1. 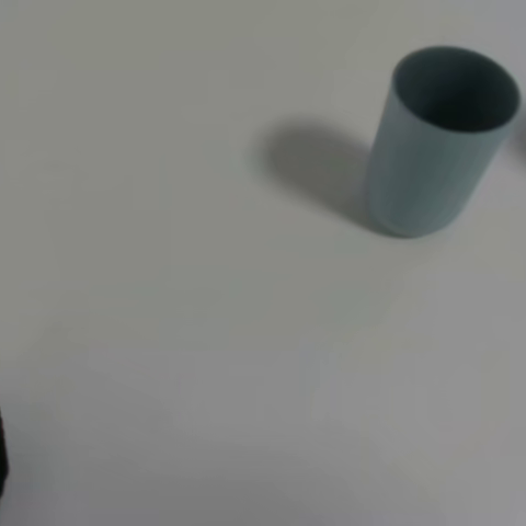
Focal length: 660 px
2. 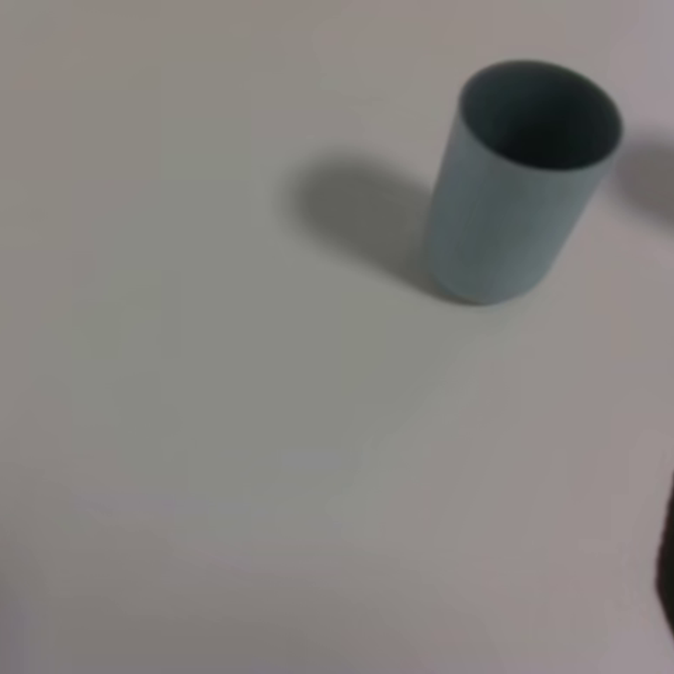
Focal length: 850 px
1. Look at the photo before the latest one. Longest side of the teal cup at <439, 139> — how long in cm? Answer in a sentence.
Along its longest axis, the teal cup at <439, 139> measures 10.4 centimetres.
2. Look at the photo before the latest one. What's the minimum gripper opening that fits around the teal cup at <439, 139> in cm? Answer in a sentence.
The real-world width of the teal cup at <439, 139> is close to 5.8 centimetres.
